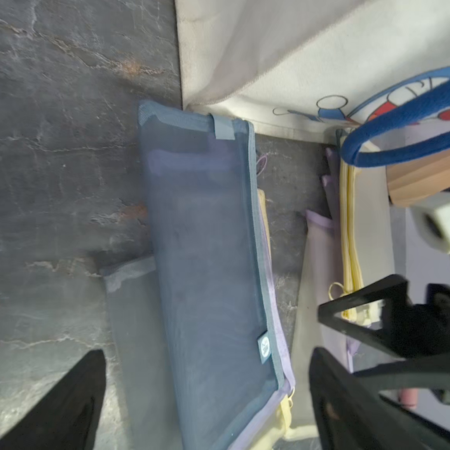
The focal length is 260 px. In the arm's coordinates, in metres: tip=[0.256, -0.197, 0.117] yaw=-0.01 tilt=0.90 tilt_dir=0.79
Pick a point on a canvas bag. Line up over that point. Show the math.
Canvas bag: pixel (299, 60)
Going straight down, the gripper lands at: (98, 315)
Gap right in the picture ≈ 0.083 m
Gap up in the picture ≈ 0.152 m
Picture right, in the arm's axes = (cos(yaw), sin(yaw)) = (cos(-0.01), sin(-0.01)) = (1.000, -0.010)
Picture up, in the arm's axes = (-sin(yaw), cos(yaw)) = (0.010, 1.000)
Move = gap right × picture right + gap up × picture up = 0.083 × (1.000, -0.010) + 0.152 × (0.010, 1.000) = (0.085, 0.151) m
Target = tip + move = (0.256, -0.197) + (0.085, 0.151) = (0.341, -0.046) m
Distance to move = √(0.085² + 0.151²) = 0.173 m
Lined up before the move (within 0.02 m)? 0.173 ≥ 0.02, so no
